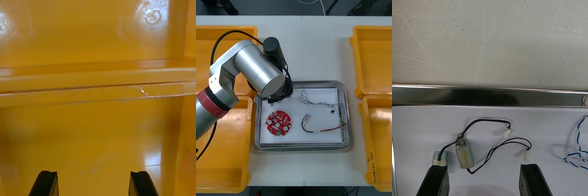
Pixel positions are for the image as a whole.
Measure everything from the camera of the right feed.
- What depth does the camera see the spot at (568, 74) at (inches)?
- It's roughly 5.2 in from the lens.
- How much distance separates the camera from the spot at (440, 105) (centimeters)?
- Maybe 12.1 cm.
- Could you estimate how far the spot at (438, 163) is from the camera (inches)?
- The camera is 4.9 in from the spot at (438, 163).
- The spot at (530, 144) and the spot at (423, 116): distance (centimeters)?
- Roughly 9.4 cm in a straight line.
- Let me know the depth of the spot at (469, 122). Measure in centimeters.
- Its depth is about 12.9 cm.
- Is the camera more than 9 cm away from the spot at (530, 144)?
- Yes
